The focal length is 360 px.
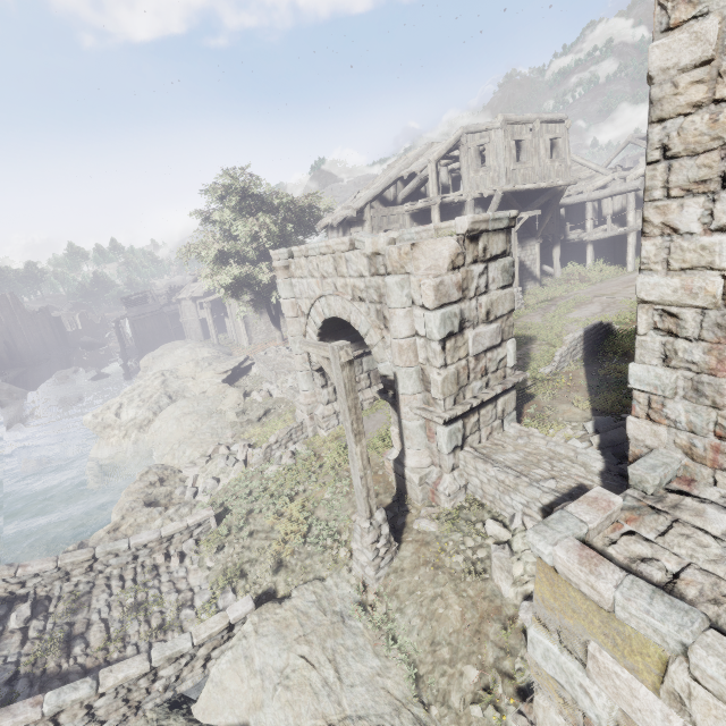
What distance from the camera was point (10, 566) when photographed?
8.30 meters

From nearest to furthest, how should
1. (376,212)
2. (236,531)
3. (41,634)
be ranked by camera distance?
(41,634) < (236,531) < (376,212)

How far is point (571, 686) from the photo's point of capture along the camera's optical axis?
11.7ft

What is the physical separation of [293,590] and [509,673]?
14.5ft

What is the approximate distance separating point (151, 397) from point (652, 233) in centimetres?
2431

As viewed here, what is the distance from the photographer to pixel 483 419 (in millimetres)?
8367

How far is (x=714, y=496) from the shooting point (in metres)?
3.93

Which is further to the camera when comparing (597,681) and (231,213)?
(231,213)

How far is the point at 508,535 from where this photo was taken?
22.7ft

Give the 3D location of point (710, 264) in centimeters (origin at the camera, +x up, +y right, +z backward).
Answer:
(95, 338, -353)

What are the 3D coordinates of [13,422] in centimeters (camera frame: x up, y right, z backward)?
(-544, -3196, -3316)

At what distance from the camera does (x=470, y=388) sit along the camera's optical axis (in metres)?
7.88

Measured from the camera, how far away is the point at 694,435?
407 cm

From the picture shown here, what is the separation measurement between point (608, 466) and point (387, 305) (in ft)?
17.9

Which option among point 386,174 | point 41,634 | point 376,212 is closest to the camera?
point 41,634

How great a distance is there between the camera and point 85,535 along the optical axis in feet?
45.6

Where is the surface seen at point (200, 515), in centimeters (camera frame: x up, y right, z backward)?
(-436, -466, -1038)

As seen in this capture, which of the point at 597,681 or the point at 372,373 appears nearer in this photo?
the point at 597,681

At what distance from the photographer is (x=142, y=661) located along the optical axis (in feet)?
21.4

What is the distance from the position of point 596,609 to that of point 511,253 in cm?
664

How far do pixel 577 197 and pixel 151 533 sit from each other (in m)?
27.8

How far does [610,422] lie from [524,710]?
637 centimetres

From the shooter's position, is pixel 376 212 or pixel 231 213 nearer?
pixel 376 212
